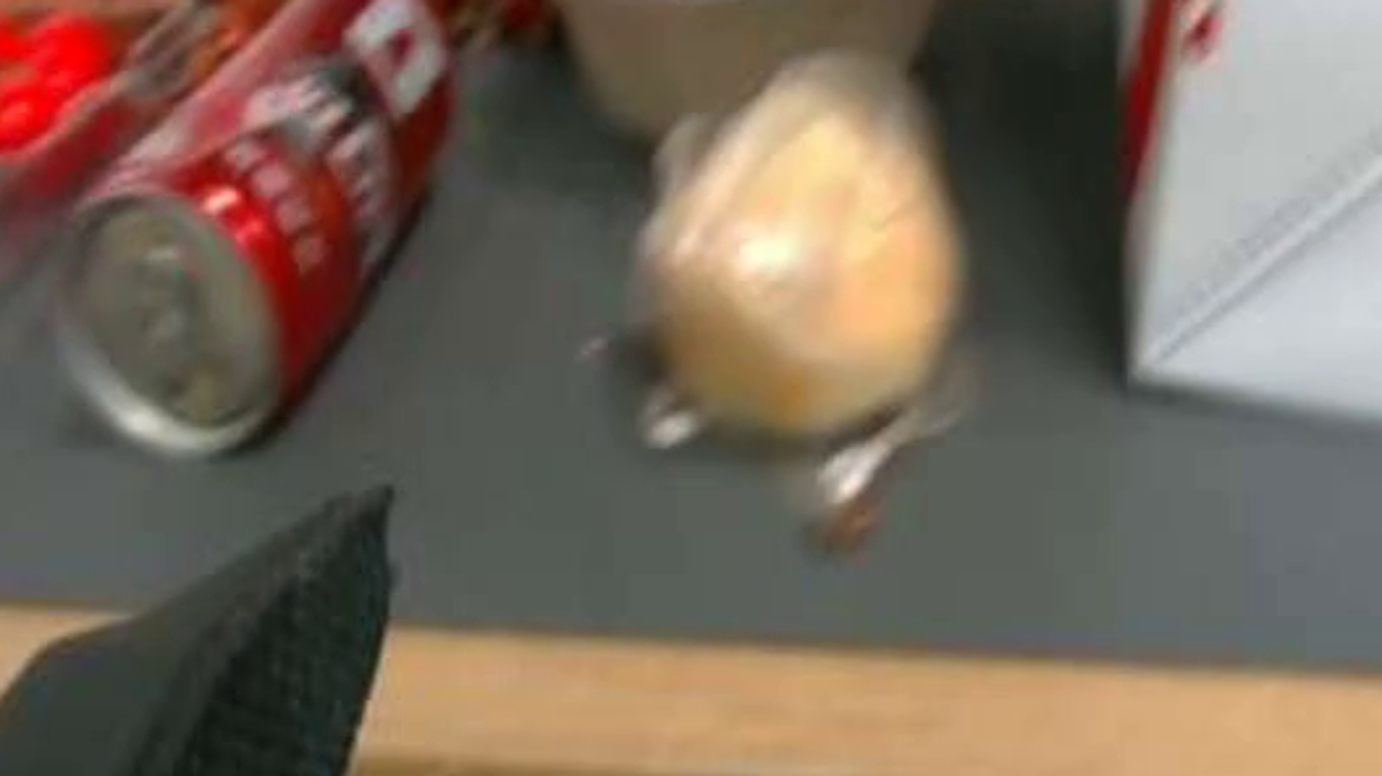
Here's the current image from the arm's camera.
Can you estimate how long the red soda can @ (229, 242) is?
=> 14.0 centimeters
